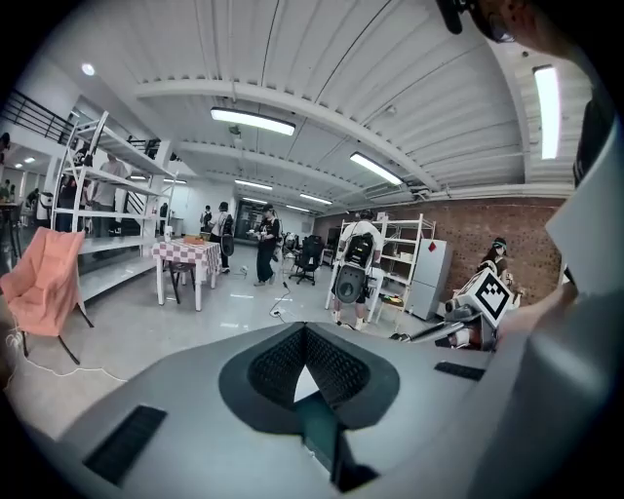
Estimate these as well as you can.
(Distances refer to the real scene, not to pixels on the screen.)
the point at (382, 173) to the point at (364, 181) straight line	1.454 m
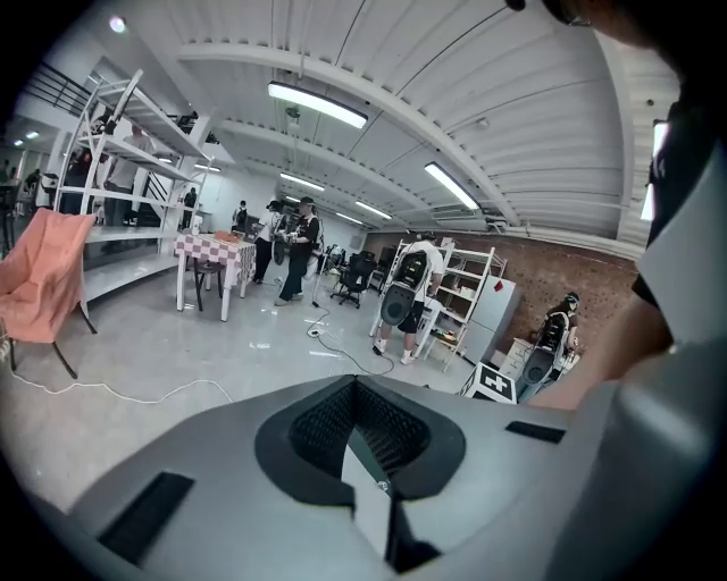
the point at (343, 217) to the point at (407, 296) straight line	4.038 m
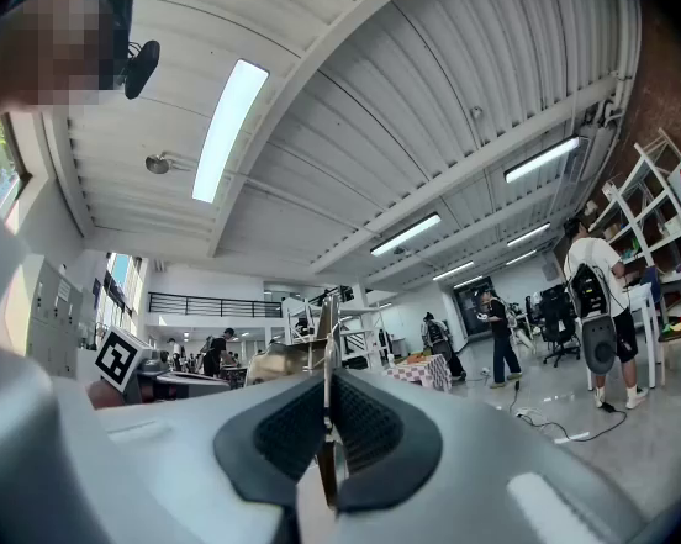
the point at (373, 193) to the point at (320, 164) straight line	0.813 m
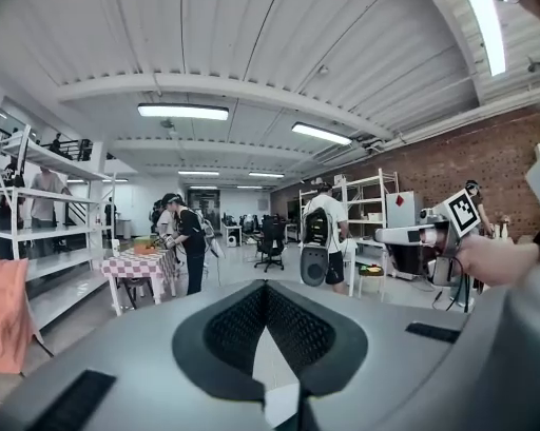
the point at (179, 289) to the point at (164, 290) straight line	1.054 m
